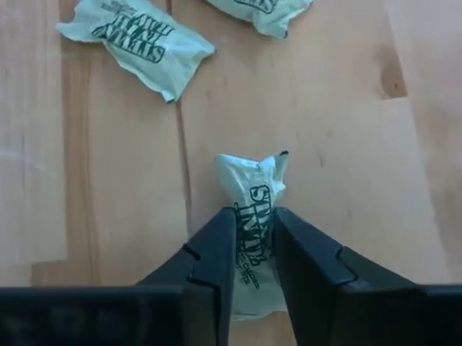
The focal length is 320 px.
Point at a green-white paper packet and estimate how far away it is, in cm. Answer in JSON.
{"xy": [250, 178], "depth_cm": 10.3}
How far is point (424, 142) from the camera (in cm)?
11.3
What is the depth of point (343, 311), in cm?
6.0
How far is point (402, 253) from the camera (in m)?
0.107
